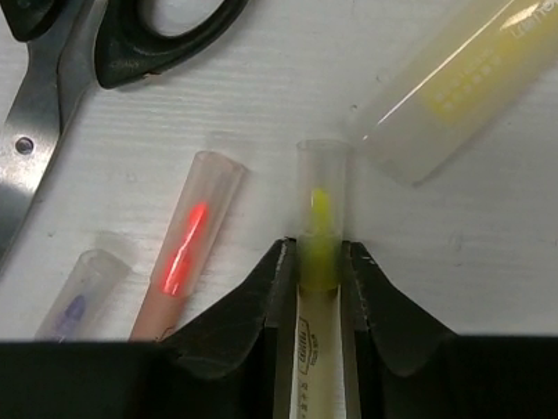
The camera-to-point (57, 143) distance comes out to fourteen centimetres.
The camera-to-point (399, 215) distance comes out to fourteen centimetres.
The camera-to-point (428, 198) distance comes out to fourteen centimetres.
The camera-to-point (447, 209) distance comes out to fourteen centimetres.
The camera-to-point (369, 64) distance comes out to thirteen centimetres.
